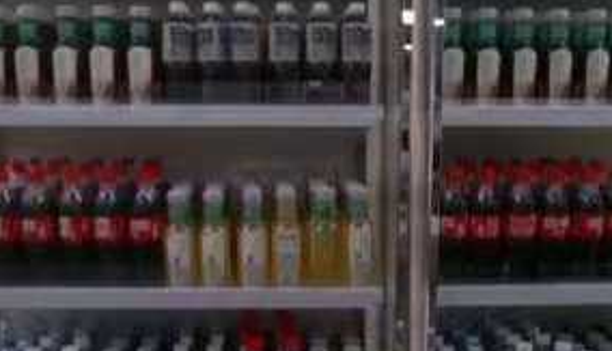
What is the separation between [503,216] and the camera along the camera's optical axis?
1.46 metres

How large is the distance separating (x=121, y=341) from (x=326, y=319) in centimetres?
45.6

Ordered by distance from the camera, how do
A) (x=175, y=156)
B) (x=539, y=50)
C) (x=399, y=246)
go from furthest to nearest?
(x=175, y=156)
(x=539, y=50)
(x=399, y=246)

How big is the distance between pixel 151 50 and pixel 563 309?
111.9 cm

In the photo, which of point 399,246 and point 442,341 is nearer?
point 399,246

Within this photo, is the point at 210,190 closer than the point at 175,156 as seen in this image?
Yes

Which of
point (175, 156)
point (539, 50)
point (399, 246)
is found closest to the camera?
point (399, 246)

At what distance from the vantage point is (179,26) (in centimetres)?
140.2

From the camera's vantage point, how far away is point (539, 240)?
4.786ft

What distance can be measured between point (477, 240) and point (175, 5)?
75.7 cm

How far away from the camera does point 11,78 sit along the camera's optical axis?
55.13 inches

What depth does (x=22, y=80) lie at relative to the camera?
1382 millimetres

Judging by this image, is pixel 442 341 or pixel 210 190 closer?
pixel 210 190

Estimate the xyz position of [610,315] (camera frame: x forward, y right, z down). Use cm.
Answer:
(169.8, 72.4, 33.5)

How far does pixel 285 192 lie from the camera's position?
1423 millimetres

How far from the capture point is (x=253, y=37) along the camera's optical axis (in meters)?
1.42

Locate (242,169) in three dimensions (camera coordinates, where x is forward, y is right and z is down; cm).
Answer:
(172.8, -15.6, -1.3)

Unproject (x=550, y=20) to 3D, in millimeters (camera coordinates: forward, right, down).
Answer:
(1488, 487, -306)

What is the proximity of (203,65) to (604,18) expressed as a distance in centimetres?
81.0

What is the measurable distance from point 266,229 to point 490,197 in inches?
17.91

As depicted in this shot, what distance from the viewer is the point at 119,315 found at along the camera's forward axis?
5.235 ft

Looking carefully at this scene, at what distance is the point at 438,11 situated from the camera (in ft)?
4.28

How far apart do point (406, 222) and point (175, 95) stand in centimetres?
51.8
